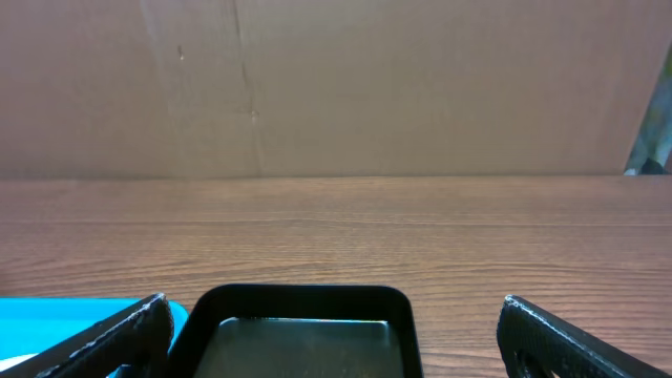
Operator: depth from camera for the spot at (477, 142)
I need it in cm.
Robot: 61.6 centimetres.
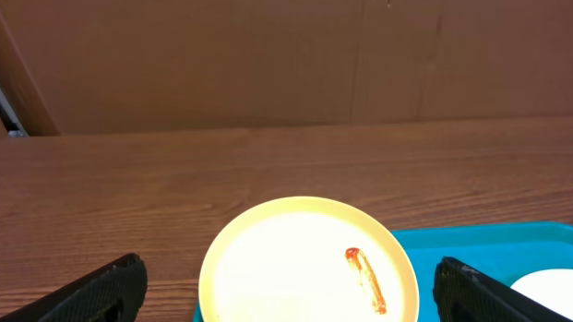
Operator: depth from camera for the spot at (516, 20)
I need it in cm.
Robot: 54.4 centimetres.
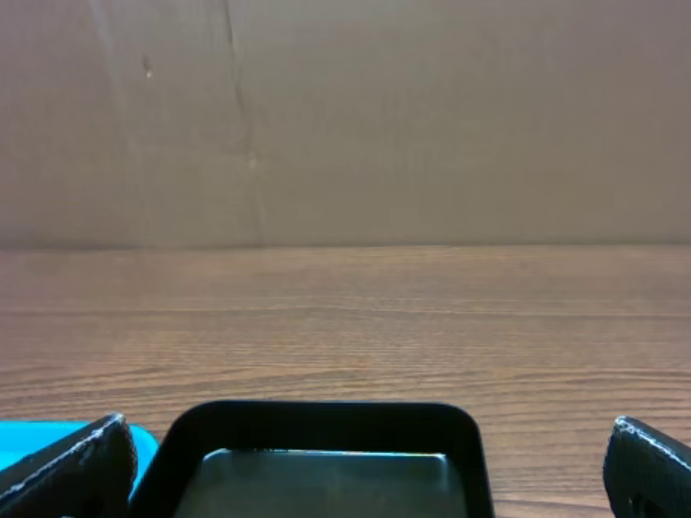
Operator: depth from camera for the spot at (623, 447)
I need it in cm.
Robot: 8.6 centimetres.
